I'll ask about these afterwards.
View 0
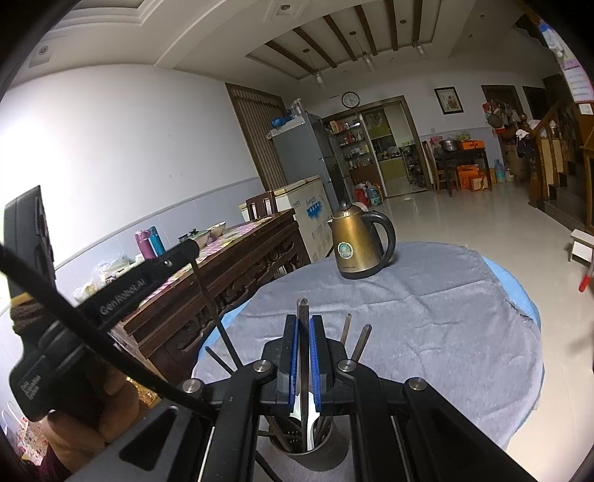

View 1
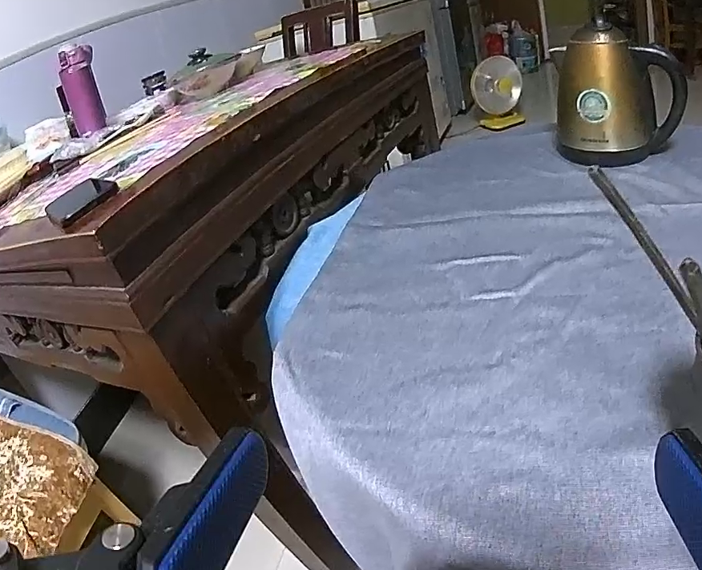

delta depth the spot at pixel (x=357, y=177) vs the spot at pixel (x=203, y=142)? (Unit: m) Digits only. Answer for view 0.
2.51
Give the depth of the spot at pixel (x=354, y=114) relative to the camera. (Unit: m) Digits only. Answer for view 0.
3.96
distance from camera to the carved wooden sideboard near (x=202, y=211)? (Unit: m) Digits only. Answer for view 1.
0.52
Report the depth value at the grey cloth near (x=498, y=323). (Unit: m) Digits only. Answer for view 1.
0.45
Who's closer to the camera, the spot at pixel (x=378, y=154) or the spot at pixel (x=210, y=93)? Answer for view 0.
spot at pixel (x=210, y=93)
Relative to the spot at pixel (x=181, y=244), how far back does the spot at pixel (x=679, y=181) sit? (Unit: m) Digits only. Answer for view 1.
0.09
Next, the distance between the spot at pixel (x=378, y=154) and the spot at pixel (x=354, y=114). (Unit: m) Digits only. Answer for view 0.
1.05
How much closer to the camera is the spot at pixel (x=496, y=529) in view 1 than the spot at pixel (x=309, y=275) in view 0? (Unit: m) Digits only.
0.56
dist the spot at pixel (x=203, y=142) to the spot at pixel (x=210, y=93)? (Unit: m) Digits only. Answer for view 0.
0.81
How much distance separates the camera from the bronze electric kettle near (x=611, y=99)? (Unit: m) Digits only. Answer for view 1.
0.62
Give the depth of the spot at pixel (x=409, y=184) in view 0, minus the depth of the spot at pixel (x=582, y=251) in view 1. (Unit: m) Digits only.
3.95
